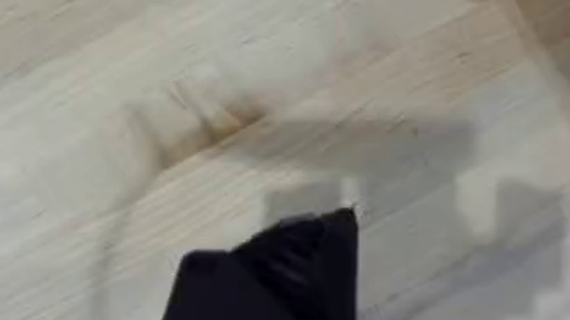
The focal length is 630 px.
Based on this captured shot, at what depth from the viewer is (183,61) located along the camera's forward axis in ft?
1.327

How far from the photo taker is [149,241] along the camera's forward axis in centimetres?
40.0

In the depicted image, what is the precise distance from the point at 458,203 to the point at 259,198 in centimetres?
12.7

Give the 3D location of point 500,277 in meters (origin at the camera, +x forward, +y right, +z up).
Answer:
(0.390, 0.138, -0.075)

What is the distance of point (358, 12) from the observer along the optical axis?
15.81 inches

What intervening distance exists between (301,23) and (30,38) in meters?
0.166

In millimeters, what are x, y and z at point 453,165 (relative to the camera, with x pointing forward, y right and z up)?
(394, 108, -3)

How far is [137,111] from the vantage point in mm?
404

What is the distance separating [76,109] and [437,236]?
23.8 cm

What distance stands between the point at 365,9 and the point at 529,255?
0.623 feet

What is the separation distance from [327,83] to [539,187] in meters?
0.153

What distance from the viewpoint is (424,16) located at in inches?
15.74

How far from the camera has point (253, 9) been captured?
404 millimetres

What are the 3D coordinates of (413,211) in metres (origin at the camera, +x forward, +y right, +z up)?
(0.394, 0.082, -0.033)

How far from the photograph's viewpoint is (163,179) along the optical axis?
402 millimetres

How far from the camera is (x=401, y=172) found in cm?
39.6

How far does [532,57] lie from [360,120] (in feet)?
0.394

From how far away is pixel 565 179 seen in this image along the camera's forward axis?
0.391 meters
